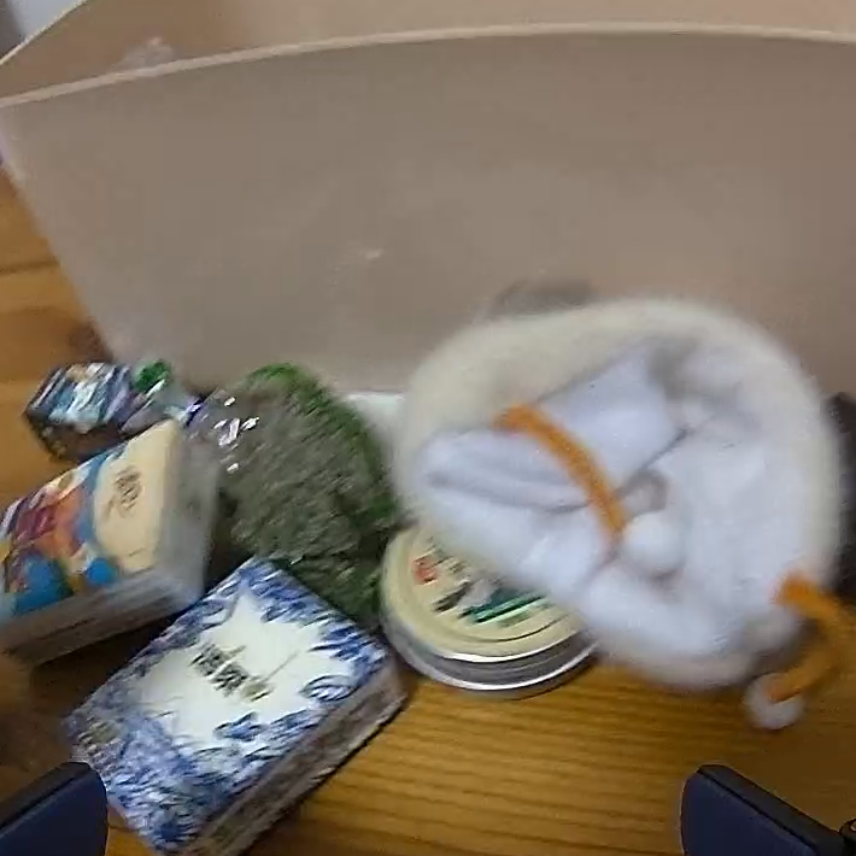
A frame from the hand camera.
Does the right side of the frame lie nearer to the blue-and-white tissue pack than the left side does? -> no
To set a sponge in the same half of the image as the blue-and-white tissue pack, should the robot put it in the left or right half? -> left
